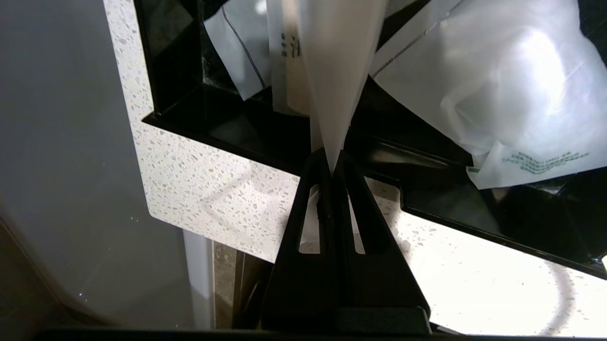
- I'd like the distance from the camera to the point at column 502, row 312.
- 9.0 in
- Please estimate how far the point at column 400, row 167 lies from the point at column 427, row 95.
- 1.5 in
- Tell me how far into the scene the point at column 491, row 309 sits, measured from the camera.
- 9.1 in
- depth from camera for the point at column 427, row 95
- 4.7 in
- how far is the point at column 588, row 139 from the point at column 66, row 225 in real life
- 47.4 in
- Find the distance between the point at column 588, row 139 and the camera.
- 4.2 in
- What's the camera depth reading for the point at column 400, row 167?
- 5.8 in
